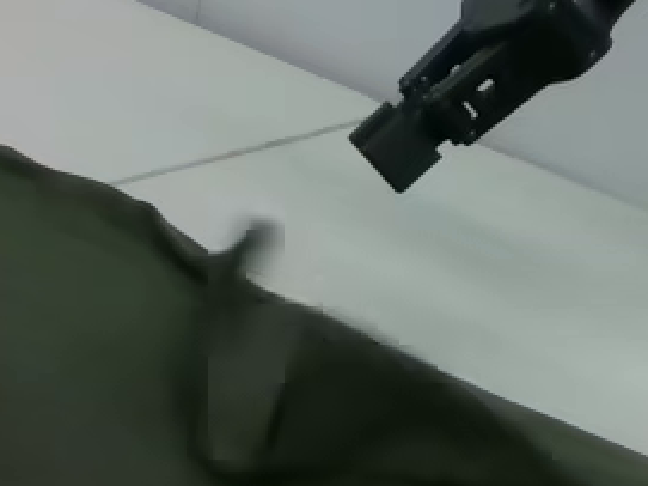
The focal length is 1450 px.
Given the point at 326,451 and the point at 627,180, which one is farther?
the point at 627,180

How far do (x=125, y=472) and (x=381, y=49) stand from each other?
0.563 m

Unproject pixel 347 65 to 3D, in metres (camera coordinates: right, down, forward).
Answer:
(0.016, -0.121, 0.987)

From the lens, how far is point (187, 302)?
0.580 meters

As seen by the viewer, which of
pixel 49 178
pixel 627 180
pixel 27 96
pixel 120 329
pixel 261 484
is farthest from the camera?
pixel 627 180

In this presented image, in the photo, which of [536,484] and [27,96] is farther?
[27,96]

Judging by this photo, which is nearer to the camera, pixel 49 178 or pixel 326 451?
pixel 326 451

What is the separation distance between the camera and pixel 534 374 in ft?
2.022

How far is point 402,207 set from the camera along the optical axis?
2.571 feet

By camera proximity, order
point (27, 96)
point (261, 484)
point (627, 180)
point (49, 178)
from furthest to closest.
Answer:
1. point (627, 180)
2. point (27, 96)
3. point (49, 178)
4. point (261, 484)

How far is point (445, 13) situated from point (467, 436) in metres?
0.476

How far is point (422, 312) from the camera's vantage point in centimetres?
65.1

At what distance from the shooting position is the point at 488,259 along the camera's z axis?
74.1cm

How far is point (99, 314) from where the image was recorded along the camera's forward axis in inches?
21.80

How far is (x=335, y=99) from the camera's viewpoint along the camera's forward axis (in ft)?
3.106

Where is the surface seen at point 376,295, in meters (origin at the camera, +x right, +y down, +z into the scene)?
(0.024, 0.024, 0.655)

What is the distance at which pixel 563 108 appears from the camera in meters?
0.919

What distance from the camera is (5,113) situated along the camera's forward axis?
74.7 centimetres

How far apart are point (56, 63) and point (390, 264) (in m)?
0.269

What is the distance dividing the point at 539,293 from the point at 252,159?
17.8cm

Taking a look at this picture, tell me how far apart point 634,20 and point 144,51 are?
30.9 cm

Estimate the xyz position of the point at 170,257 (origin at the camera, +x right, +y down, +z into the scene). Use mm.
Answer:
(-65, 6, 617)

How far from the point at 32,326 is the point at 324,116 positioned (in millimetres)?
403
